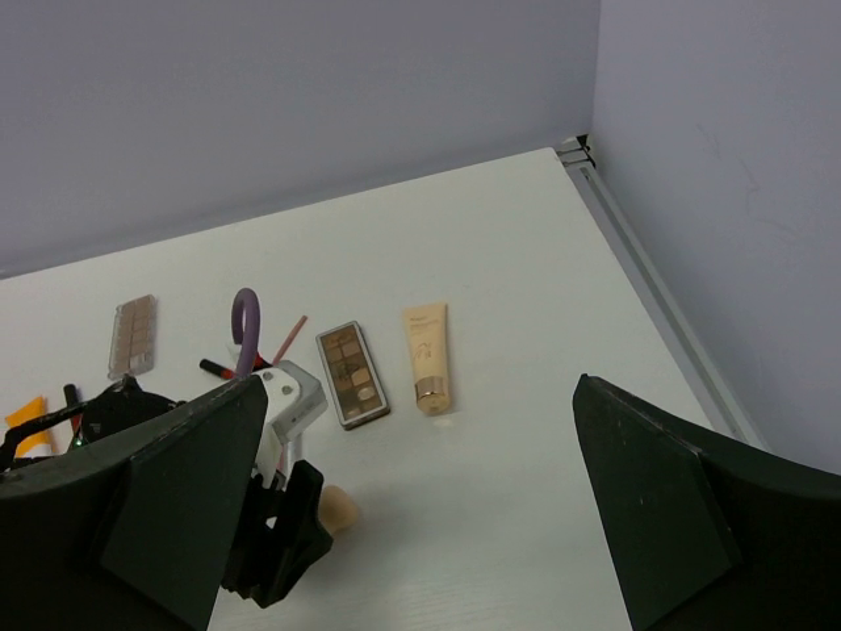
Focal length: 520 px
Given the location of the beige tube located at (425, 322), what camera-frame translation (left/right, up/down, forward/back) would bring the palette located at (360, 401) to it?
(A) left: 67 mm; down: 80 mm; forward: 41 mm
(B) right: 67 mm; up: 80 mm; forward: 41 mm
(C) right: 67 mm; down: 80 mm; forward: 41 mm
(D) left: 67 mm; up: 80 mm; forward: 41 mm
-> B
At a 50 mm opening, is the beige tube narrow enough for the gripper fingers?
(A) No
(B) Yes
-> B
